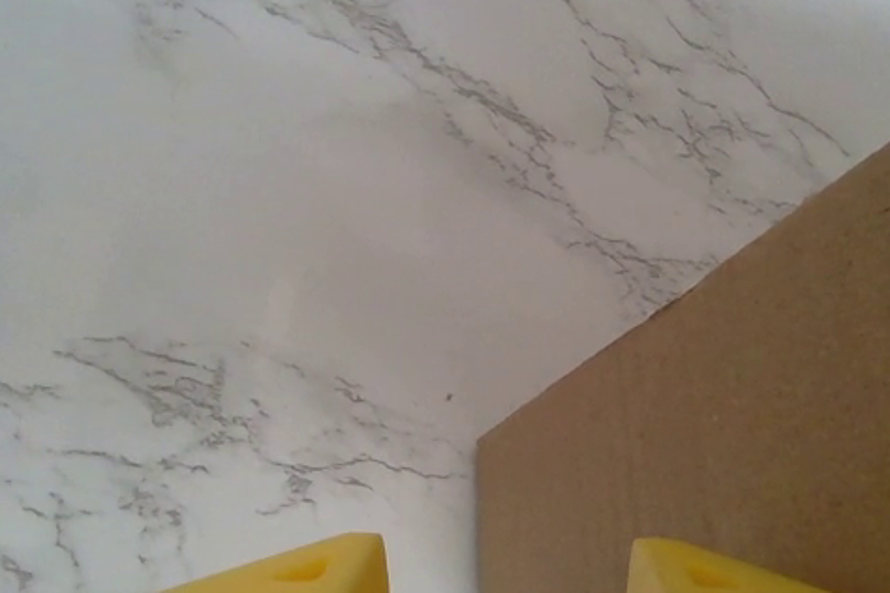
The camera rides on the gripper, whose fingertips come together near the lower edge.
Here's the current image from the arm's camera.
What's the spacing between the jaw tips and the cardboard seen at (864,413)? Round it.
0.05 m.
